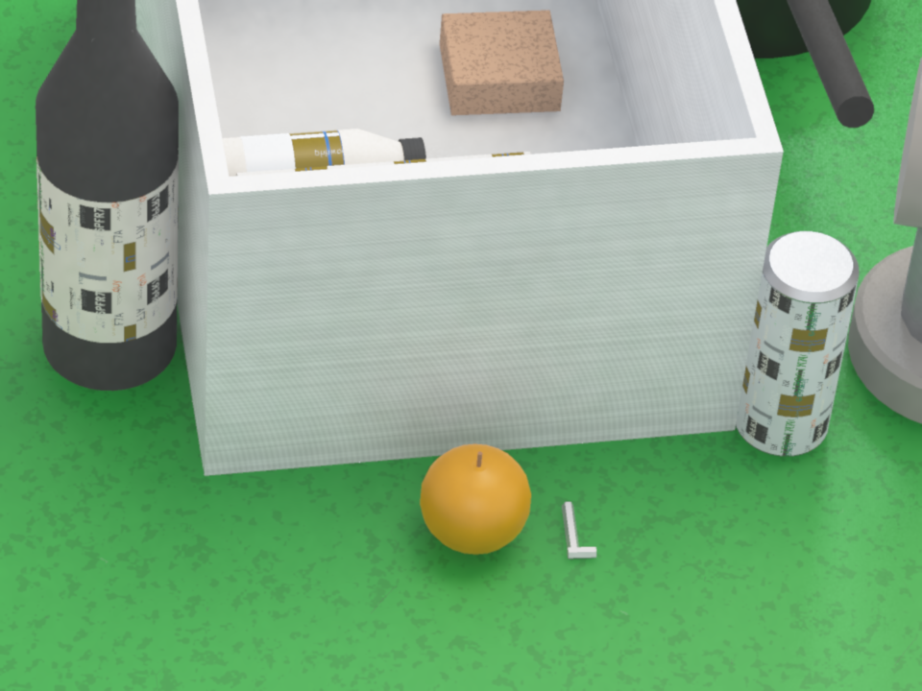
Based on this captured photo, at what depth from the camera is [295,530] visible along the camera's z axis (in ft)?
6.724

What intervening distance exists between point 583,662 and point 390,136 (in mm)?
405

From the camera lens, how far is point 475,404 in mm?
2065

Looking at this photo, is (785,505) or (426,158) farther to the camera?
(426,158)

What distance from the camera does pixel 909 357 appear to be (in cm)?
211.7

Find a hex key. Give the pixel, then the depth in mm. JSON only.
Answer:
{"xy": [573, 536], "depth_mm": 2051}

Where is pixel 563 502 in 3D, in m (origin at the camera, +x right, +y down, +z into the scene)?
(0.056, 0.087, 2.075)

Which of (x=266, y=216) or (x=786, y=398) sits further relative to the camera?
(x=786, y=398)

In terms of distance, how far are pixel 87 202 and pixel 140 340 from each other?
11.5 cm

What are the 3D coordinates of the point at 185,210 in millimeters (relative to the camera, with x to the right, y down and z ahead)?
(-150, -74, 2053)

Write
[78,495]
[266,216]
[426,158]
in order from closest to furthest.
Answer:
1. [266,216]
2. [78,495]
3. [426,158]

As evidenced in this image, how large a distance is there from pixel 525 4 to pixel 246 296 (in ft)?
1.460

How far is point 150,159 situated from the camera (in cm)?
198.9

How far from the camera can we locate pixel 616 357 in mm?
2056

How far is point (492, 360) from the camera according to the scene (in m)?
2.041

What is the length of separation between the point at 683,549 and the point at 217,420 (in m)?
0.264

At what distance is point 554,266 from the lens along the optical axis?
6.539 feet

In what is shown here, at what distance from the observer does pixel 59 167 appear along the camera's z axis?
1992 millimetres
